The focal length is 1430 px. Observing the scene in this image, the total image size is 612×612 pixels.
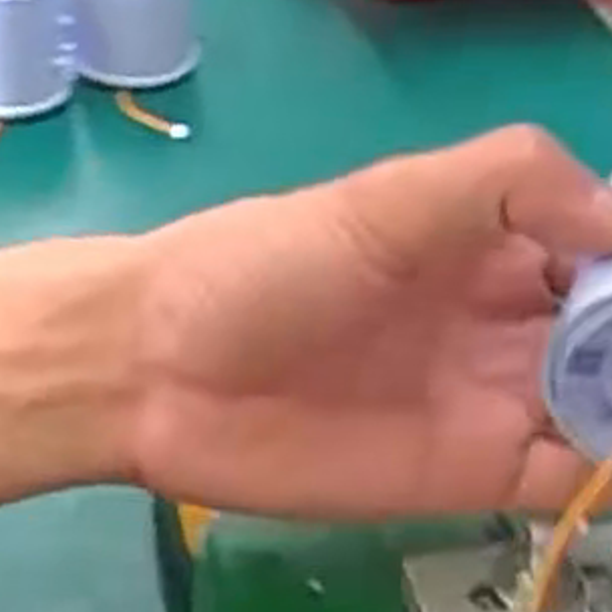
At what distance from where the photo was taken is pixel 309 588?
340 millimetres

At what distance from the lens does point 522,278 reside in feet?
1.069

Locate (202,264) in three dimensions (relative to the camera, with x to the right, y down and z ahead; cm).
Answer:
(-2.2, -0.9, 30.3)

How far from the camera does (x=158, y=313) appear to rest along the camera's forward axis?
1.004 feet

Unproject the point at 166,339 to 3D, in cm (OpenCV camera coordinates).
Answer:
(-3.0, 0.7, 30.6)

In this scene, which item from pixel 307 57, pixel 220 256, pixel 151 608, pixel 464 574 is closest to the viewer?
pixel 220 256

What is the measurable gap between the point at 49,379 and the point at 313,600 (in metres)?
0.082

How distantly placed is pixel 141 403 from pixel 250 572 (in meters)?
0.062

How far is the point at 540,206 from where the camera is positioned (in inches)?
10.61

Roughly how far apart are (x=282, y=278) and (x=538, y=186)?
5.8 cm

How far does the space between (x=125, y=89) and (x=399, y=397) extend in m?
0.320

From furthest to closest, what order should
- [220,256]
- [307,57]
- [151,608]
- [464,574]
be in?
[307,57] → [151,608] → [464,574] → [220,256]

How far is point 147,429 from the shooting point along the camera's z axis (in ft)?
1.014

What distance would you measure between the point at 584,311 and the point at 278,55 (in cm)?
41.7

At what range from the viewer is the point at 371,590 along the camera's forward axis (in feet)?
1.104

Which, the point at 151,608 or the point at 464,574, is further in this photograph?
the point at 151,608

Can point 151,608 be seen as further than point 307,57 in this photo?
No

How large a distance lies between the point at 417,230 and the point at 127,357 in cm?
7.1

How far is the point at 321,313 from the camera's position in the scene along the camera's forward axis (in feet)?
0.968

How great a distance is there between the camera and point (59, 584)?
0.409 m

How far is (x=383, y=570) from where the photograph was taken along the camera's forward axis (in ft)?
1.111

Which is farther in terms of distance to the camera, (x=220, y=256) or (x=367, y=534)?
(x=367, y=534)

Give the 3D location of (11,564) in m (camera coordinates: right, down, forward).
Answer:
(-0.084, 0.073, 0.413)
